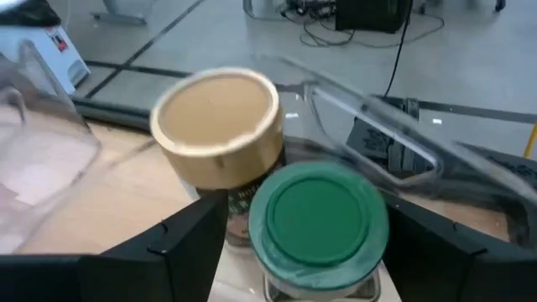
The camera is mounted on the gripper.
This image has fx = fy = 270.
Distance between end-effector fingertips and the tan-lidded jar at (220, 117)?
Roughly 4.6 centimetres.
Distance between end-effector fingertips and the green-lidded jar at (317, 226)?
Roughly 2.8 centimetres.
